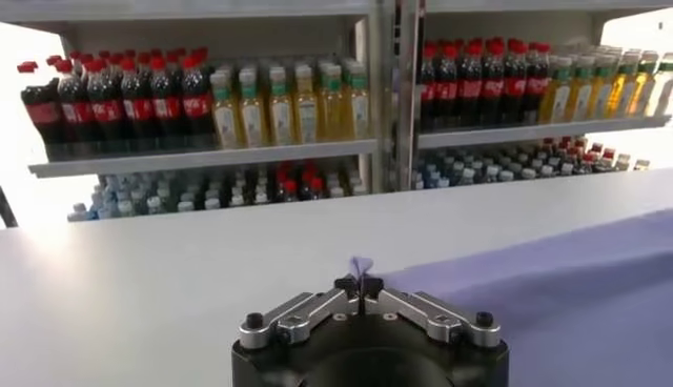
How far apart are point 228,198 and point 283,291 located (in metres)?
0.809

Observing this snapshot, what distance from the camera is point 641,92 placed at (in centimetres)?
107.7

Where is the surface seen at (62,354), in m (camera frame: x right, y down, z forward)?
(-0.192, 0.109, 0.241)

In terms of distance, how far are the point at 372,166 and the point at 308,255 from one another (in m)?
0.823

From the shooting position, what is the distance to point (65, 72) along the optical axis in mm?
845

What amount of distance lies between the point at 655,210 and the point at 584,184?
8.8 cm

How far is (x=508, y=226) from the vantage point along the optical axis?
37.9 centimetres

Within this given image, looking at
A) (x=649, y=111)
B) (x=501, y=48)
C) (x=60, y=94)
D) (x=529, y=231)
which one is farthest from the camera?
(x=649, y=111)

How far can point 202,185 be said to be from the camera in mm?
1109

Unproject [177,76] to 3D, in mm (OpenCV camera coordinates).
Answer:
(-399, -307, 863)

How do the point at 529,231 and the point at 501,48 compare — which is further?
the point at 501,48

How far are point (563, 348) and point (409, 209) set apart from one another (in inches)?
8.63

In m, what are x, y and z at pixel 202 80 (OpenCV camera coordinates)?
(-0.337, -0.297, 0.866)

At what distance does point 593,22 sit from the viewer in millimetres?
1333

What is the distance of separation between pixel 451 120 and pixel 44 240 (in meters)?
0.958

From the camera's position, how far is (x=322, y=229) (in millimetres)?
383

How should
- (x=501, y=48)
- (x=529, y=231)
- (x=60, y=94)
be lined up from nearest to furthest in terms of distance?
1. (x=529, y=231)
2. (x=60, y=94)
3. (x=501, y=48)

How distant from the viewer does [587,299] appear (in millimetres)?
271

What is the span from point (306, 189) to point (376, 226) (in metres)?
0.648

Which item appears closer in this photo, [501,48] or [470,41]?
[501,48]

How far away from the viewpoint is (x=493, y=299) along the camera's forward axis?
276 mm

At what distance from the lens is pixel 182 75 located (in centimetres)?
86.5

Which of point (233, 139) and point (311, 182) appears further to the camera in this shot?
point (311, 182)
